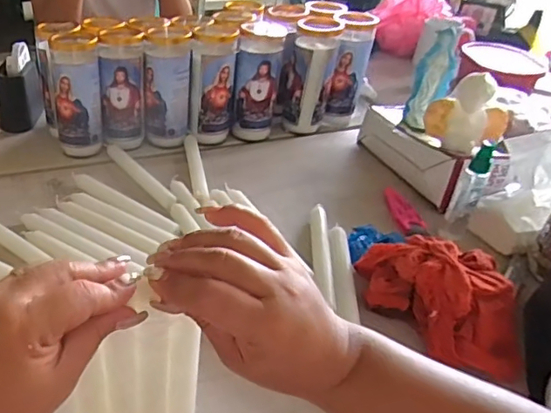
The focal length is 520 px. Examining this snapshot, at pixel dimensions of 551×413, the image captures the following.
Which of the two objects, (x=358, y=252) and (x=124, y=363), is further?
(x=358, y=252)

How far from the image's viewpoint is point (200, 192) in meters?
0.752

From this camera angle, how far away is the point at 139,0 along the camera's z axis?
1.400 m

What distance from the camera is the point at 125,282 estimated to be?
280 mm

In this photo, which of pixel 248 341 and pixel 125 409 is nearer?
pixel 248 341

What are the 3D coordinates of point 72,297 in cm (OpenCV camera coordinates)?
(-10.0, 4.5, 24.1)

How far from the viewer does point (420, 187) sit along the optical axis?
852 mm

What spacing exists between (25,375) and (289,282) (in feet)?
0.477

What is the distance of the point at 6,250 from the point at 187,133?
40.8 centimetres

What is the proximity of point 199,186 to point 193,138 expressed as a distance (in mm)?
169

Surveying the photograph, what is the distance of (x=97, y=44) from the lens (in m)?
0.778

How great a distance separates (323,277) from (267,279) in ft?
1.183

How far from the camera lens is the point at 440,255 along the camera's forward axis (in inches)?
24.08

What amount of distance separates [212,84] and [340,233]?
0.339 meters

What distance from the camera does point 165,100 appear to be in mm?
853

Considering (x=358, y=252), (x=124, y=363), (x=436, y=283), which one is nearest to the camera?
(x=124, y=363)

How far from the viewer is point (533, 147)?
752 millimetres

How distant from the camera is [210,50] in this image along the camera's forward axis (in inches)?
33.56

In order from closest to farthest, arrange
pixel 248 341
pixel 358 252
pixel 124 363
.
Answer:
pixel 248 341, pixel 124 363, pixel 358 252

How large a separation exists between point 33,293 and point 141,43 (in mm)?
656

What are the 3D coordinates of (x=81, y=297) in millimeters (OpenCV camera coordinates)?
(-97, 46, 245)

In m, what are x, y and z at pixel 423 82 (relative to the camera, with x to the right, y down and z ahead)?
(0.219, -0.194, 0.907)

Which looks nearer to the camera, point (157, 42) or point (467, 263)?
point (467, 263)
